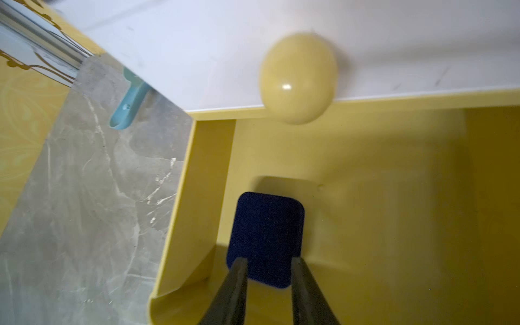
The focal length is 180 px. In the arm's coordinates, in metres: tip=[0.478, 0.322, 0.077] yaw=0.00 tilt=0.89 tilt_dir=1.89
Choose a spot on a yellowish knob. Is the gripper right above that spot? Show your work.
Yellowish knob: at (298, 69)
Spot straight below the gripper: (284, 261)
Gap right in the picture ≈ 0.032 m
Gap up in the picture ≈ 0.059 m
Picture right, in the arm's axes = (cos(yaw), sin(yaw)) = (cos(0.00), sin(0.00)) = (1.000, 0.000)
Picture up, in the arm's axes = (-sin(yaw), cos(yaw)) = (0.000, 1.000)
Move = gap right × picture right + gap up × picture up = 0.032 × (1.000, 0.000) + 0.059 × (0.000, 1.000) = (0.032, 0.059) m
Target = tip + move = (0.478, 0.322) + (0.032, 0.059) = (0.510, 0.381) m
Distance to move = √(0.032² + 0.059²) = 0.067 m
Lined up (within 0.02 m)? 0.067 ≥ 0.02, so no
